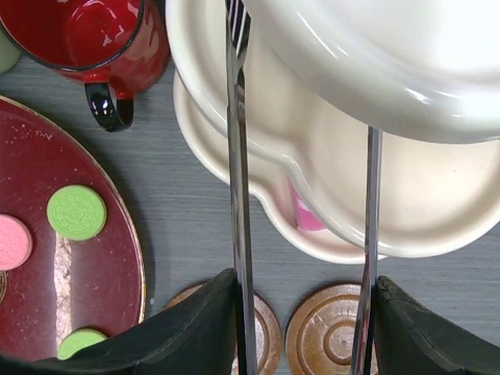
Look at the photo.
Operator: If this photo were flipped horizontally, would the pink macaron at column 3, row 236 appear on the left or right side of the gripper?
Robot: right
Operator: Would the pink macaron get closer to the centre if the camera's view shifted left?
Robot: yes
